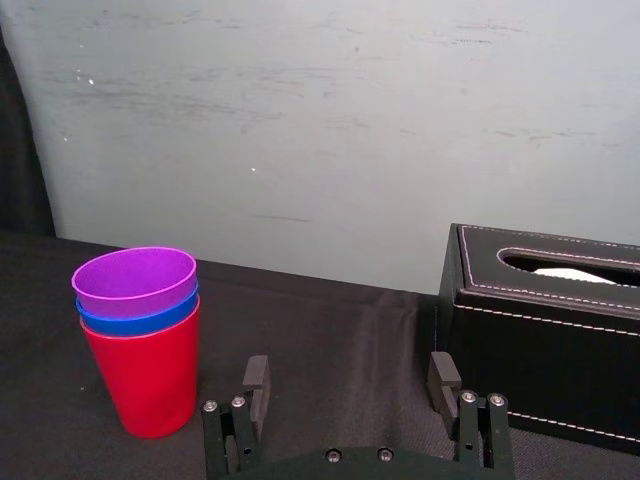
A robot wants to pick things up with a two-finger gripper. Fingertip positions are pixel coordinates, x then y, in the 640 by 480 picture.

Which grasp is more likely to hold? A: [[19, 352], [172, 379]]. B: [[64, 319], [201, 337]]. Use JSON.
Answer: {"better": "B", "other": "slips"}

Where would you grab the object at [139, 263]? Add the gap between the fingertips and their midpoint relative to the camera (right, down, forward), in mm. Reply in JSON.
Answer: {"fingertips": [[57, 331], [217, 300]], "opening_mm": 86, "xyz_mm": [-105, 40, 229]}

